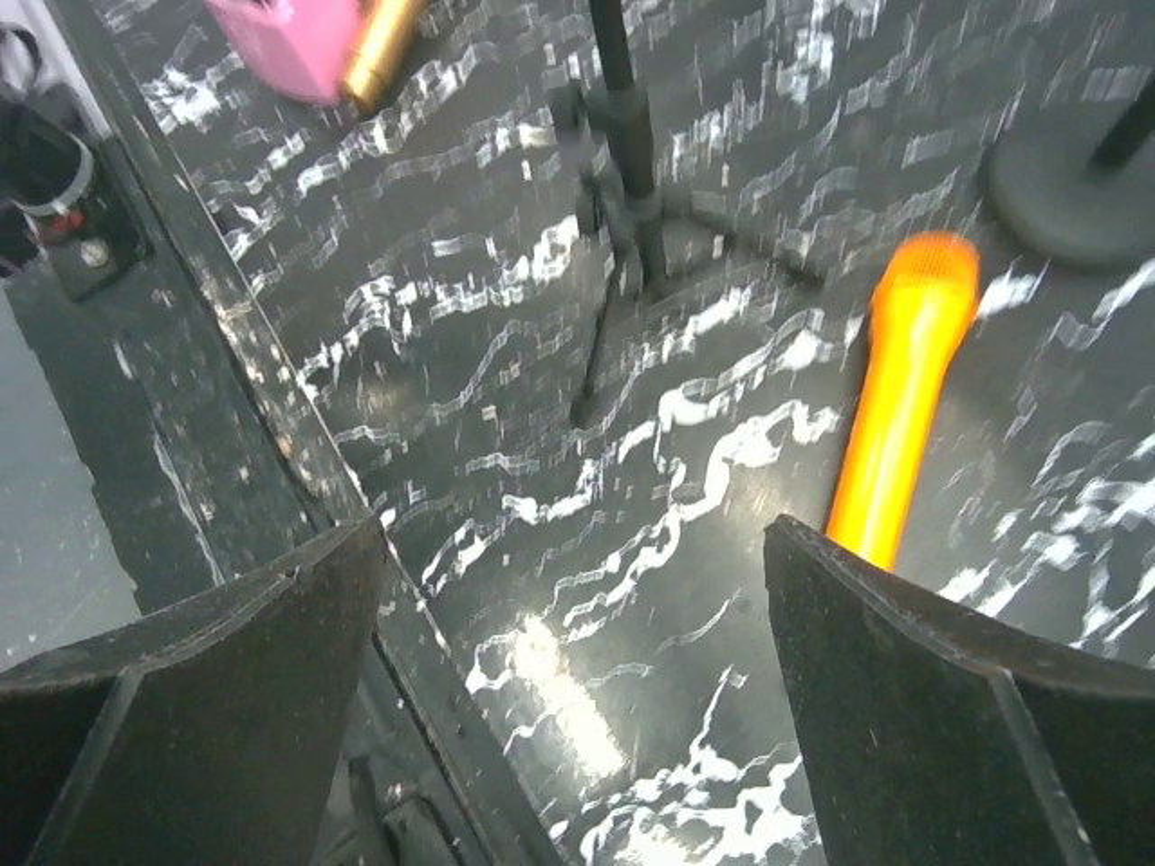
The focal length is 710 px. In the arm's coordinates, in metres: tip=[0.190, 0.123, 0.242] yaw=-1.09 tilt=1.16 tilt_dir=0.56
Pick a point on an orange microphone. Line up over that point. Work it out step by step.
Orange microphone: pixel (924, 305)
Spot straight below the gripper: (660, 605)
Offset right in the image: about 0.135 m
Offset up in the image: about 0.136 m
Image right, in the arm's axes = (cos(yaw), sin(yaw)) = (cos(-1.09), sin(-1.09)) = (0.462, -0.887)
Image up, in the arm's axes = (-sin(yaw), cos(yaw)) = (0.887, 0.462)
Move = offset right * image right + offset up * image up = 0.135 * (0.462, -0.887) + 0.136 * (0.887, 0.462) = (0.183, -0.057) m
New position = tip + move = (0.190, 0.123) + (0.183, -0.057) = (0.373, 0.066) m
Length of the move = sqrt(0.183^2 + (-0.057)^2) = 0.192 m
Lined up to begin with (within 0.02 m)? 0.192 >= 0.02, so no
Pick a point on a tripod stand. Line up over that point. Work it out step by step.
Tripod stand: pixel (623, 202)
Spot straight below the gripper: (660, 605)
Offset right in the image: about -0.002 m
Offset up in the image: about 0.173 m
Image right, in the arm's axes = (cos(yaw), sin(yaw)) = (cos(-1.09), sin(-1.09)) = (0.462, -0.887)
Image up, in the arm's axes = (-sin(yaw), cos(yaw)) = (0.887, 0.462)
Move = offset right * image right + offset up * image up = -0.002 * (0.462, -0.887) + 0.173 * (0.887, 0.462) = (0.153, 0.082) m
New position = tip + move = (0.190, 0.123) + (0.153, 0.082) = (0.343, 0.205) m
Length of the move = sqrt(0.153^2 + 0.082^2) = 0.174 m
Lined up to begin with (within 0.02 m)? 0.174 >= 0.02, so no
